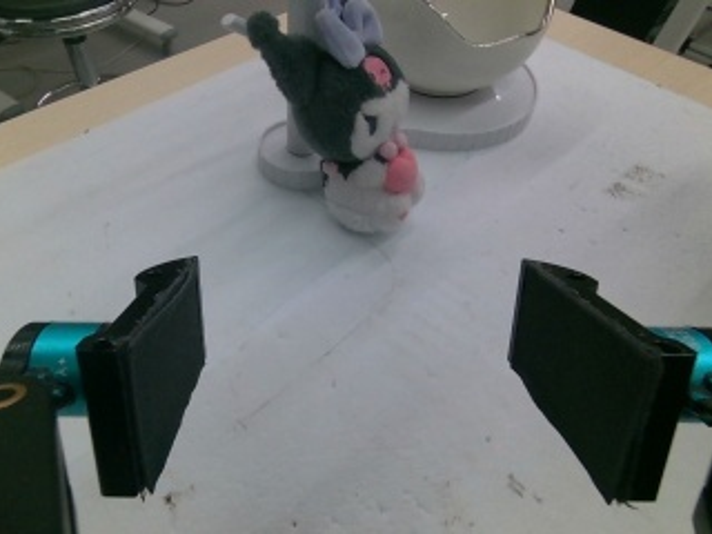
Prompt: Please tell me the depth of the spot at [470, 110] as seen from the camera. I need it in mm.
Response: 367 millimetres

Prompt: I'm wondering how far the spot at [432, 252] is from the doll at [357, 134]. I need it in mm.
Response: 88 millimetres

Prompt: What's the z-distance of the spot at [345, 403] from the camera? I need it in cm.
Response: 22.5 centimetres

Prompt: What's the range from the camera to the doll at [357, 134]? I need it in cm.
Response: 24.1 centimetres

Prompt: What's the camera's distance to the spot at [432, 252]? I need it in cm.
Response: 29.1 centimetres

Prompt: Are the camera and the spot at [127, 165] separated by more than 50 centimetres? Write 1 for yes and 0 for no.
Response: 0

